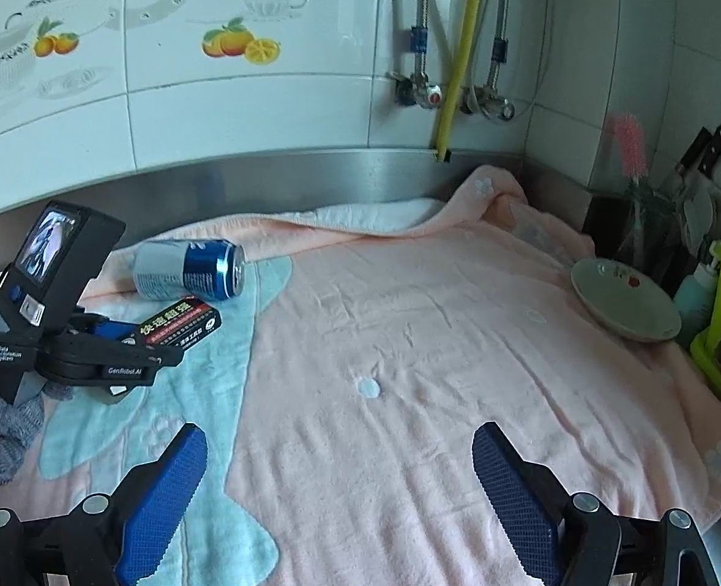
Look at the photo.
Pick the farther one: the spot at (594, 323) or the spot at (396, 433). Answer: spot at (594, 323)
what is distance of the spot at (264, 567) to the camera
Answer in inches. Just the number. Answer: 7.0
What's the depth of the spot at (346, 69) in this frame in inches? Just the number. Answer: 17.9
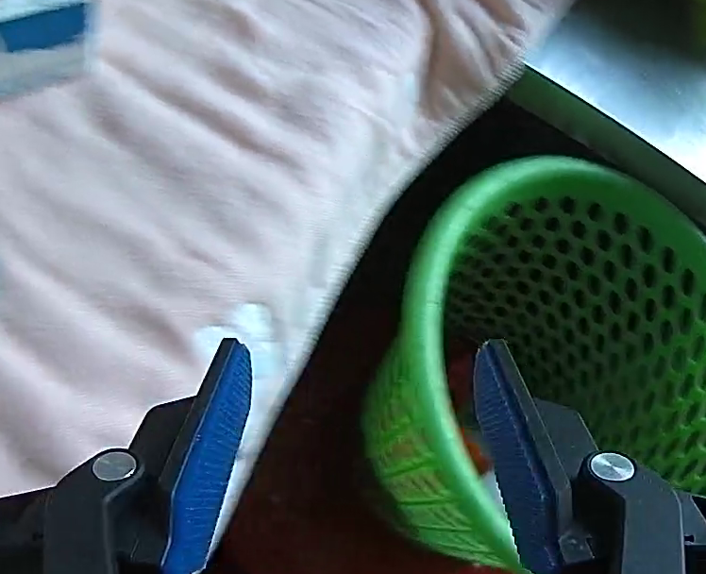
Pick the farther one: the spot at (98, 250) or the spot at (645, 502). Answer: spot at (98, 250)
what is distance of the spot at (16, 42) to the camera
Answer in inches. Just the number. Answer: 7.1
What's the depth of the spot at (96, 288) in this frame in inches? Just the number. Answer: 7.2
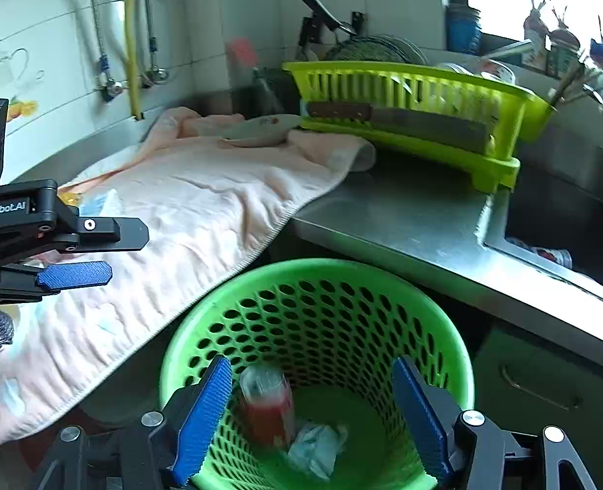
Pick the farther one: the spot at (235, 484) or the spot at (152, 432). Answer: spot at (235, 484)
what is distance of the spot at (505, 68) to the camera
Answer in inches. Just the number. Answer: 16.0
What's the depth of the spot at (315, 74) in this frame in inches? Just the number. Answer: 18.3
